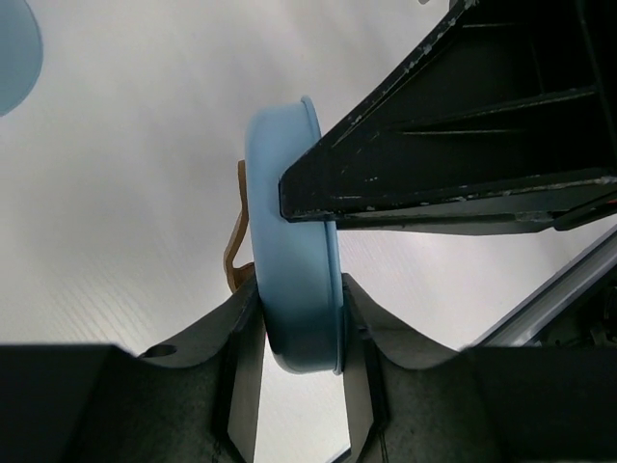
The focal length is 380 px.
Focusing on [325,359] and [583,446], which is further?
[325,359]

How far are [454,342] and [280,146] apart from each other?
0.289m

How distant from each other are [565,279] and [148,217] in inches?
15.22

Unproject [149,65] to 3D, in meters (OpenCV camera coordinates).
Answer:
(-0.107, -0.114, 0.250)

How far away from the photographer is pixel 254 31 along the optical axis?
10.73 inches

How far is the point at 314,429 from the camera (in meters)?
0.291

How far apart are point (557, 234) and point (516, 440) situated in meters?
0.412

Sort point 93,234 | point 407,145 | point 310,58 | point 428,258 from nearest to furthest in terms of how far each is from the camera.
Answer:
point 407,145 → point 93,234 → point 310,58 → point 428,258

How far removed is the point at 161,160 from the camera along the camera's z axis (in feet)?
0.830

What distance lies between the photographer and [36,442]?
30 millimetres

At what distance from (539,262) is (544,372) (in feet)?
1.280

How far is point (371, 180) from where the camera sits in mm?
98

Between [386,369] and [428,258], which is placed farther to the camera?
[428,258]

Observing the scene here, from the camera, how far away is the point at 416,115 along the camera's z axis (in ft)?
0.333

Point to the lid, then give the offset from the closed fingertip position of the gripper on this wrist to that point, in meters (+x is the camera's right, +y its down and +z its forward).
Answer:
(294,241), offset (-0.002, -0.017, -0.044)

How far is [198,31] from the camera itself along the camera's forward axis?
0.853 ft

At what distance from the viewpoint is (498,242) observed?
349mm

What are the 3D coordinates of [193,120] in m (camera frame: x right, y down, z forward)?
(-0.081, -0.080, 0.259)
